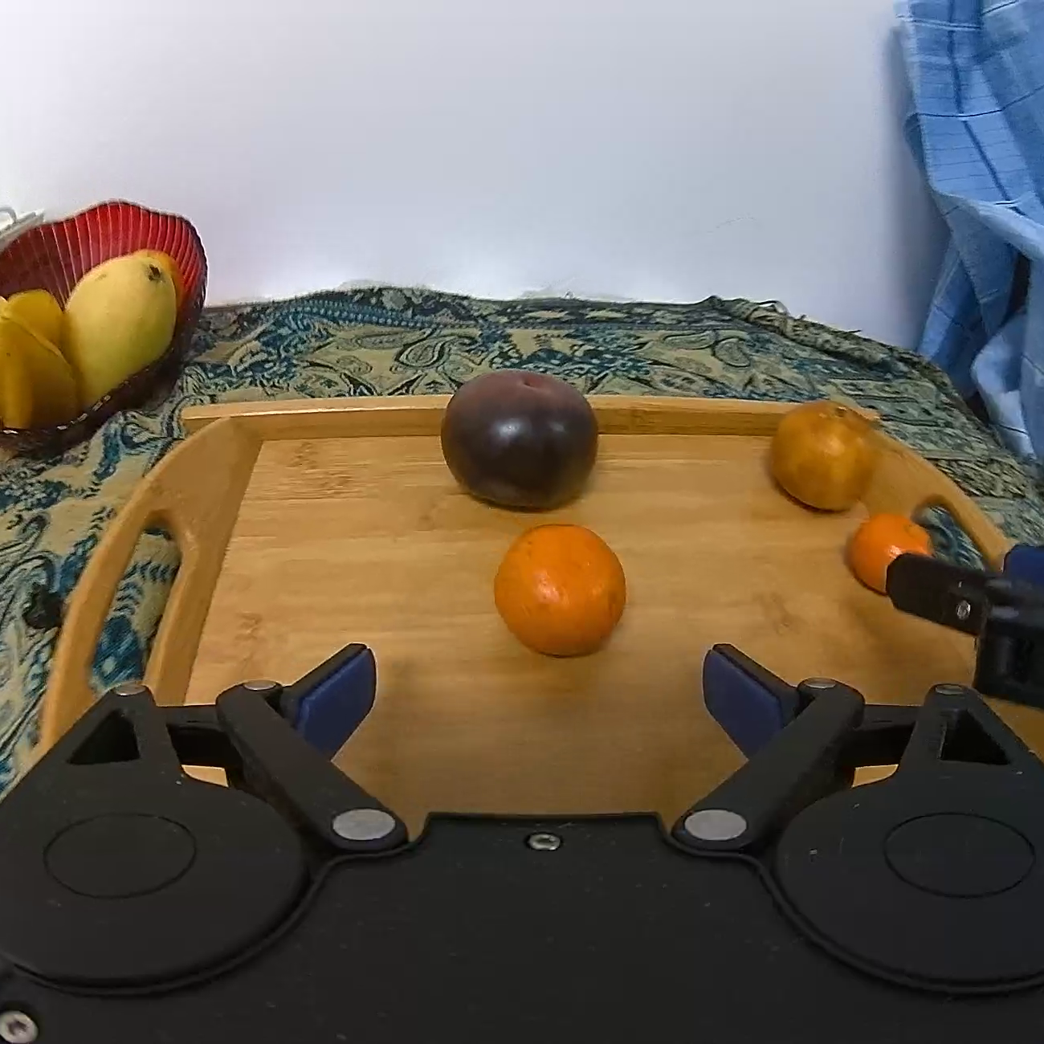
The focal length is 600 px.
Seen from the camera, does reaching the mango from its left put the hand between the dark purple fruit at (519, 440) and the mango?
No
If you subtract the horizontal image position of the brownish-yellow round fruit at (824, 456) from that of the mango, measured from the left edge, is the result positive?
No
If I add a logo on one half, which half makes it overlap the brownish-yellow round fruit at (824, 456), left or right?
Right
